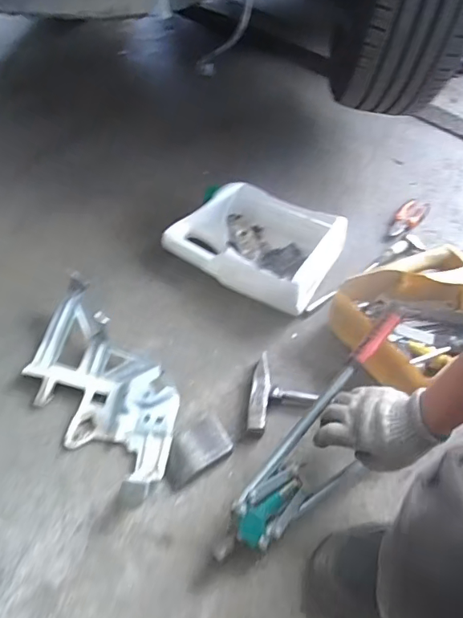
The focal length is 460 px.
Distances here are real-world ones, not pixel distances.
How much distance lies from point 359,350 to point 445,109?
98.0 cm

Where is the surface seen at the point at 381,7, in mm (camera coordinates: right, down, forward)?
(255, -512, 707)

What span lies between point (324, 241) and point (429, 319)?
9.01 inches

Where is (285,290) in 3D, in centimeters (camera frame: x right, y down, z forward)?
(9.2, -3.4, 77.3)

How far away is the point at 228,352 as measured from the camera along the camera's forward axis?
0.794 metres

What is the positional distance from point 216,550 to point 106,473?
0.181 metres

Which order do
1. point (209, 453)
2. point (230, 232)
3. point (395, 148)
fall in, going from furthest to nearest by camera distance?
1. point (395, 148)
2. point (230, 232)
3. point (209, 453)

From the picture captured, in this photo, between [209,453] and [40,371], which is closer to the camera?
[209,453]

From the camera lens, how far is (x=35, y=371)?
74.4cm

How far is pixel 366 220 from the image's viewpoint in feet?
3.282

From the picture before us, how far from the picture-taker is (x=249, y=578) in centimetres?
61.5

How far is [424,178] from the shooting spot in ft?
3.579

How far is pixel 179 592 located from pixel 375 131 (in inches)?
45.87

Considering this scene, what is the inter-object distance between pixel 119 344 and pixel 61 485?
0.210 meters

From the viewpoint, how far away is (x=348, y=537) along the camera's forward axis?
57.7cm

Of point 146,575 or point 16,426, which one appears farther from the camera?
point 16,426

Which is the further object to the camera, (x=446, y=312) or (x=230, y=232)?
(x=230, y=232)

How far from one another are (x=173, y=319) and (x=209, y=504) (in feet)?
0.985

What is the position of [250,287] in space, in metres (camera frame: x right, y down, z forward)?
(0.036, -0.042, 0.815)

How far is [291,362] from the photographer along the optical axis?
2.543ft

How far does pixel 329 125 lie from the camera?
1.308 m

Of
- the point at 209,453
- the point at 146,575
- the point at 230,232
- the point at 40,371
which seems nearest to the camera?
the point at 146,575

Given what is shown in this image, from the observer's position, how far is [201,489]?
0.662 metres
